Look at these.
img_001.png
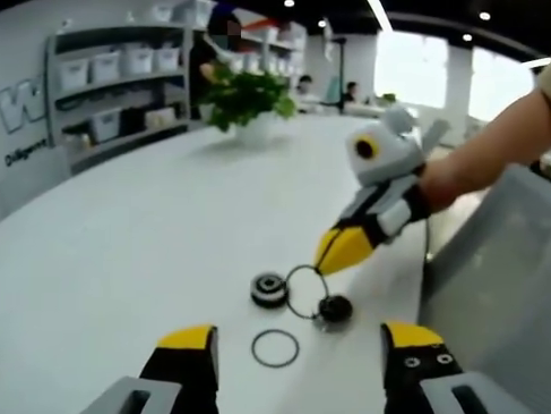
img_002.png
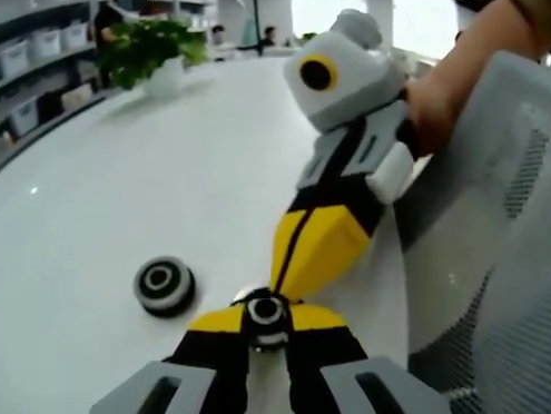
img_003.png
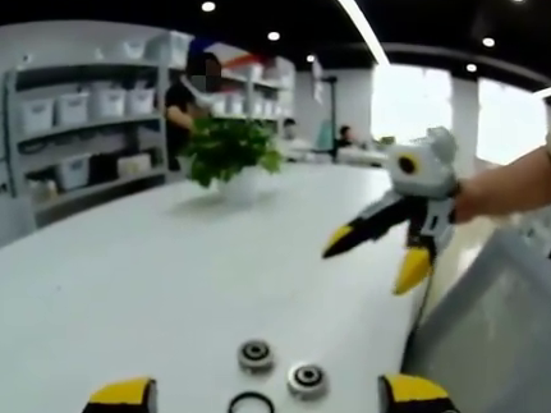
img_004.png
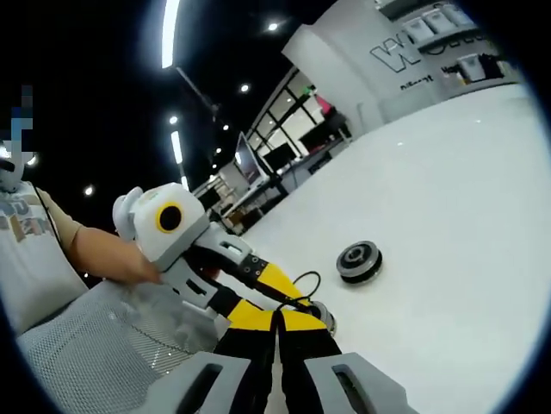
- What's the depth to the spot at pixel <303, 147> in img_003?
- 2.24 metres
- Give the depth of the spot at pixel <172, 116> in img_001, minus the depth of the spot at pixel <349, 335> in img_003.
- 2.03 metres
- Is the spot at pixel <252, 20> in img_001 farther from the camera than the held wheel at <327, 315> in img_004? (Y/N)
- Y
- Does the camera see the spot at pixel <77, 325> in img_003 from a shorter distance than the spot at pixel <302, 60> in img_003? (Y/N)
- Y
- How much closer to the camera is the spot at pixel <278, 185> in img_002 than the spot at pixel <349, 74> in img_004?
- 1.35 metres
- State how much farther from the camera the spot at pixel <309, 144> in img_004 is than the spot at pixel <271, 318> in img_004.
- 2.99 metres
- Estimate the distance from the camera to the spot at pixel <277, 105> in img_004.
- 3.44 metres
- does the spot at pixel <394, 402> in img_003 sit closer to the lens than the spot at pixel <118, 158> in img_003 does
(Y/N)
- Y
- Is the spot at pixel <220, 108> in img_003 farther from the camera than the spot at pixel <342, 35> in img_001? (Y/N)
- N
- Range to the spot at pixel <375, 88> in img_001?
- 4.28 metres
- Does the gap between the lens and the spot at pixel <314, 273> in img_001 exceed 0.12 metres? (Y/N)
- Y
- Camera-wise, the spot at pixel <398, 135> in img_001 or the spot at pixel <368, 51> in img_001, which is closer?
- the spot at pixel <398, 135> in img_001
